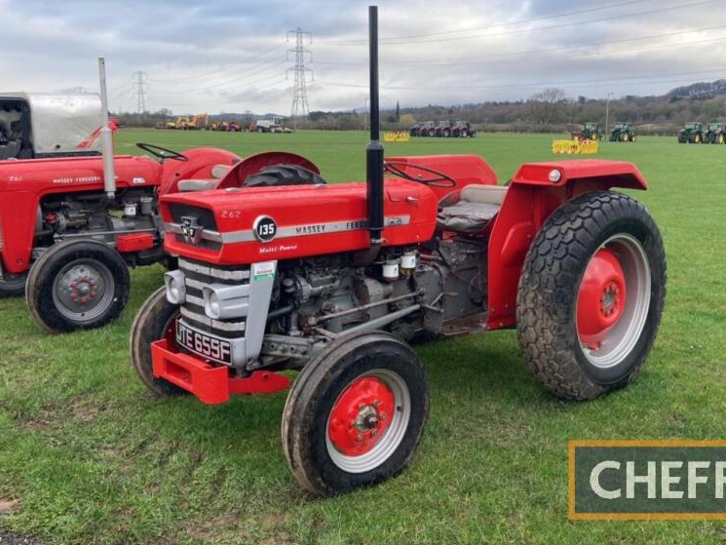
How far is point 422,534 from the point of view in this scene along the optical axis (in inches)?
107

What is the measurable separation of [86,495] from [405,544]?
4.68ft

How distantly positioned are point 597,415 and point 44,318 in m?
4.14

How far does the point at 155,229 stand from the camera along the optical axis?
6558 millimetres

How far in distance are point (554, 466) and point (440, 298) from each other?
1.11 meters

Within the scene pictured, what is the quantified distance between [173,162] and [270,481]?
4428mm

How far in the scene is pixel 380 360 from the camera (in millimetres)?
3002

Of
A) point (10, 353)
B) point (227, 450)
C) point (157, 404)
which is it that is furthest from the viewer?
point (10, 353)

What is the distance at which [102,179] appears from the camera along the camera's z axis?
20.8ft

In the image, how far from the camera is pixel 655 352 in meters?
4.72

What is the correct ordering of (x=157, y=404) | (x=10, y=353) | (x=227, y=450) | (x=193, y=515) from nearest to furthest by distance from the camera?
(x=193, y=515) < (x=227, y=450) < (x=157, y=404) < (x=10, y=353)

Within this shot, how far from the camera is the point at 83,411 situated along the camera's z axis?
4.02m

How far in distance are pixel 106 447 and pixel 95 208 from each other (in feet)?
11.3

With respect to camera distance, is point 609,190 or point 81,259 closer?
point 609,190

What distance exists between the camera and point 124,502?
9.85 ft

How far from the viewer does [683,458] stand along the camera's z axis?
3251mm

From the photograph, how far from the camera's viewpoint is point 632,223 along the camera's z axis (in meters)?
3.90

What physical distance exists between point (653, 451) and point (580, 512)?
2.31ft

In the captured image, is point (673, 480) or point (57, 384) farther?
point (57, 384)

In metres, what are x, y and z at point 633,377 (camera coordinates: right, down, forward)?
(1.66, 0.64, 4.10)

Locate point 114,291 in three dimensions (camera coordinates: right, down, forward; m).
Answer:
(-2.06, 0.16, 5.80)

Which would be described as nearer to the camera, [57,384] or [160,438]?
[160,438]

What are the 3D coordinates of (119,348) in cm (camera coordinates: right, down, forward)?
(-179, 56, 513)
